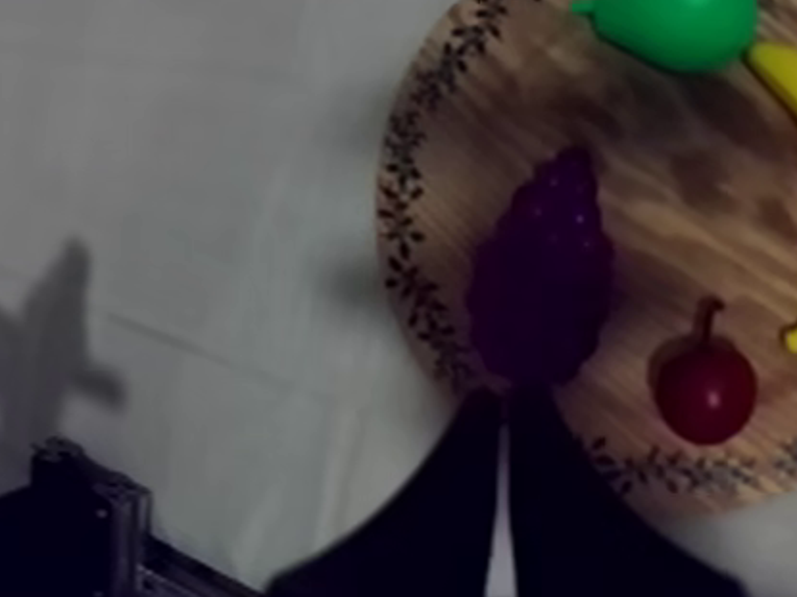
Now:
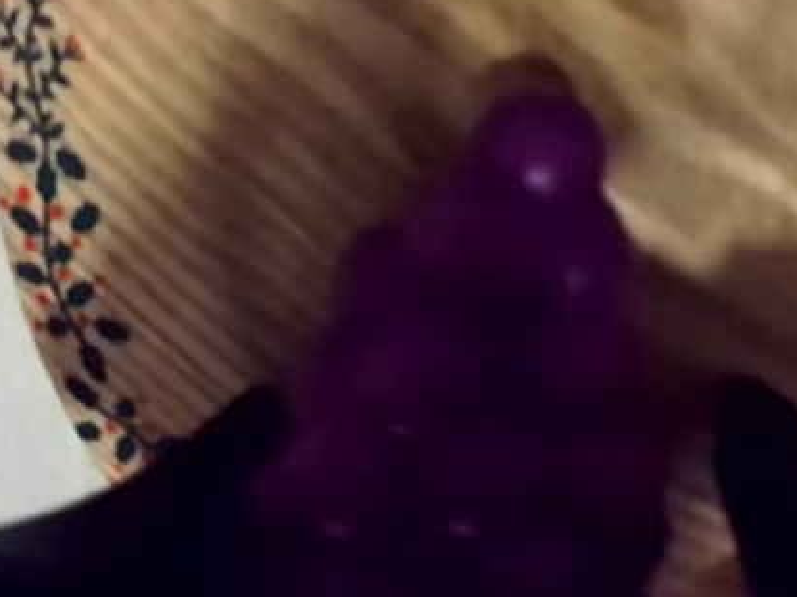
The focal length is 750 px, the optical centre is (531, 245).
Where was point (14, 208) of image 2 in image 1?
[385, 188]
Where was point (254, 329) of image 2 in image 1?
[475, 235]
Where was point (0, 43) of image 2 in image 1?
[392, 129]
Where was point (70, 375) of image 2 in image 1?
[390, 257]
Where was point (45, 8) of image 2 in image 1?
[413, 118]
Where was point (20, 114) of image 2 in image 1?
[396, 154]
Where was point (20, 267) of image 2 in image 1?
[380, 211]
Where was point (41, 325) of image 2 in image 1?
[383, 235]
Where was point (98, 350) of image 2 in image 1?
[407, 245]
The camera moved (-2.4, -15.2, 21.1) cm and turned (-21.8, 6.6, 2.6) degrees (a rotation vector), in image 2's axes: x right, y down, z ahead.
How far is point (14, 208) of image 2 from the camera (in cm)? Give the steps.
In image 1: (385, 188)
Lens distortion: too large to triangulate
Depth ~ 11.3 cm
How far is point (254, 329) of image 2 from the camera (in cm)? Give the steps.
In image 1: (475, 235)
Lens distortion: too large to triangulate
Depth ~ 12.2 cm
